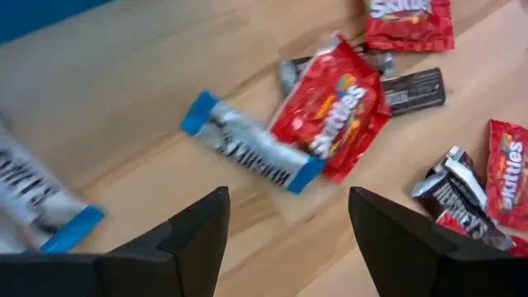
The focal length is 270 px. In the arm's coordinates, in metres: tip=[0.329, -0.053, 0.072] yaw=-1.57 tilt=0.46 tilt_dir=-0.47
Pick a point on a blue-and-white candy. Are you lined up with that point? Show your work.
Blue-and-white candy: pixel (247, 148)
Spot straight below the gripper: (256, 184)
Offset right in the picture ≈ -0.009 m
Offset up in the picture ≈ 0.024 m
Picture right, in the arm's axes = (cos(yaw), sin(yaw)) = (cos(-1.57), sin(-1.57)) = (0.001, -1.000)
Picture up, in the arm's axes = (-sin(yaw), cos(yaw)) = (1.000, 0.001)
Move = offset right * picture right + offset up * picture up = -0.009 * (0.001, -1.000) + 0.024 * (1.000, 0.001) = (0.024, 0.009) m
Goal = tip + move = (0.329, -0.053) + (0.024, 0.009) = (0.353, -0.044) m
Distance to move = sqrt(0.024^2 + 0.009^2) = 0.026 m
Lined up (within 0.02 m)? 0.026 >= 0.02, so no
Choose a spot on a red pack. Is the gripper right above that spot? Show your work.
Red pack: pixel (338, 107)
Spot straight below the gripper: (256, 184)
Offset right in the picture ≈ 0.052 m
Offset up in the picture ≈ 0.052 m
Picture right, in the arm's axes = (cos(yaw), sin(yaw)) = (cos(-1.57), sin(-1.57)) = (0.001, -1.000)
Picture up, in the arm's axes = (-sin(yaw), cos(yaw)) = (1.000, 0.001)
Move = offset right * picture right + offset up * picture up = 0.052 * (0.001, -1.000) + 0.052 * (1.000, 0.001) = (0.052, -0.052) m
Goal = tip + move = (0.329, -0.053) + (0.052, -0.052) = (0.381, -0.105) m
Distance to move = sqrt(0.052^2 + (-0.052)^2) = 0.074 m
Lined up (within 0.02 m)? 0.074 >= 0.02, so no
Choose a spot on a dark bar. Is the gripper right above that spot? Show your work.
Dark bar: pixel (412, 91)
Spot straight below the gripper: (256, 184)
Offset right in the picture ≈ 0.117 m
Offset up in the picture ≈ 0.070 m
Picture right, in the arm's axes = (cos(yaw), sin(yaw)) = (cos(-1.57), sin(-1.57)) = (0.001, -1.000)
Picture up, in the arm's axes = (-sin(yaw), cos(yaw)) = (1.000, 0.001)
Move = offset right * picture right + offset up * picture up = 0.117 * (0.001, -1.000) + 0.070 * (1.000, 0.001) = (0.070, -0.117) m
Goal = tip + move = (0.329, -0.053) + (0.070, -0.117) = (0.399, -0.170) m
Distance to move = sqrt(0.070^2 + (-0.117)^2) = 0.136 m
Lined up (within 0.02 m)? 0.136 >= 0.02, so no
